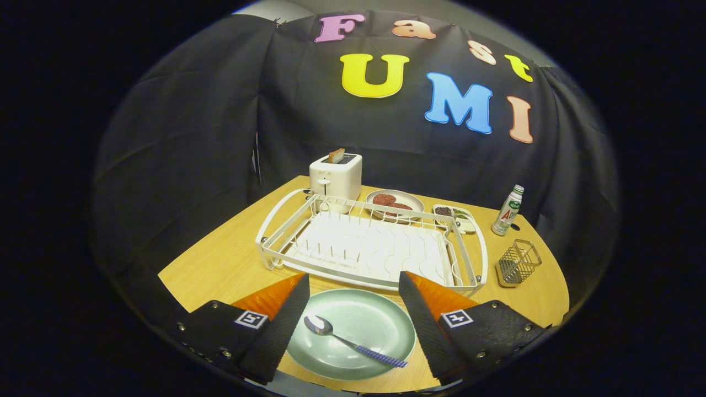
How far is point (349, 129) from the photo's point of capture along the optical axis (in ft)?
2.445

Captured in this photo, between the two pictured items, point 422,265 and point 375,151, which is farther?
point 375,151

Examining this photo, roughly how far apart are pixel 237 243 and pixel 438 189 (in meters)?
0.841

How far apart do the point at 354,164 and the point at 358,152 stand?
30.2 centimetres

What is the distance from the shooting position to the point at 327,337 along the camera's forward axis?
0.191 meters

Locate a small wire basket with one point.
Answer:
(517,263)

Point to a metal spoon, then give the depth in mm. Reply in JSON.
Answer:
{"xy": [348, 341], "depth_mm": 188}

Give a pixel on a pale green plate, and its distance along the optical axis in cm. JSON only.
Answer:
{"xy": [375, 325], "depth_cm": 21.4}

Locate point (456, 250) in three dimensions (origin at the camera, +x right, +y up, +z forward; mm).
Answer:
(254, -133, 404)

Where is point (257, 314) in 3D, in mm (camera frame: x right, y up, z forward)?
(-53, -65, 67)

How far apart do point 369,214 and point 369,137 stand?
1.420 feet

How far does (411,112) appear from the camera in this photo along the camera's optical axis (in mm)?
672

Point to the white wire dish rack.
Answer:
(309, 218)

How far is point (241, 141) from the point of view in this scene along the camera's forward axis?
71.1cm

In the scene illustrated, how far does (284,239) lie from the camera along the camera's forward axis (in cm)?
38.0

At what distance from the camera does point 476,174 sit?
74.8 centimetres

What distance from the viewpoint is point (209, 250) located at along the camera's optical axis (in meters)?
0.323

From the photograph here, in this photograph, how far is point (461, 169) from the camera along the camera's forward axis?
752 mm

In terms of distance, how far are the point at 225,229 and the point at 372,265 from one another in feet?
1.365

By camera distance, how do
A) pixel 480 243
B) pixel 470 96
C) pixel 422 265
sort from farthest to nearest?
pixel 470 96
pixel 422 265
pixel 480 243

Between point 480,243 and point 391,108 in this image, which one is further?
point 391,108

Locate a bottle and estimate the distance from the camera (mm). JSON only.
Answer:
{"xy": [508, 210], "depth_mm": 437}

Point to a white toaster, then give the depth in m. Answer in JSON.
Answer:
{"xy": [335, 176], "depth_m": 0.464}
